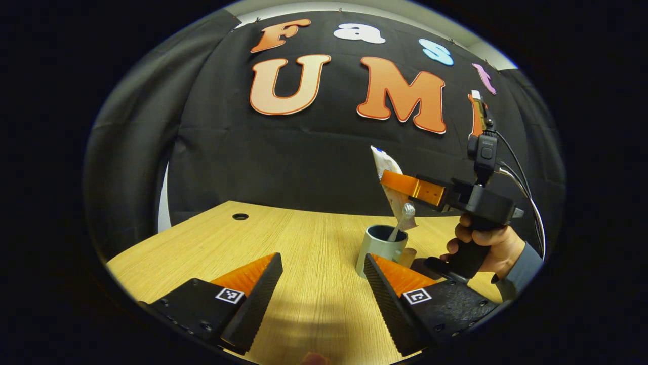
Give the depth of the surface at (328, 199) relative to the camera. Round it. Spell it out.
twenty-five inches

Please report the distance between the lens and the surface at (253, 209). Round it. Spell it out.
twenty-three inches

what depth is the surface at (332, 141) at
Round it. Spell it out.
twenty-two inches

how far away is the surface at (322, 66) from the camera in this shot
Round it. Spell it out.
eighteen inches

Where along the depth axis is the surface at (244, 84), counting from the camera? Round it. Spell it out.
nineteen inches

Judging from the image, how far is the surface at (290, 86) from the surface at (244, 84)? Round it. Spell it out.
eight inches

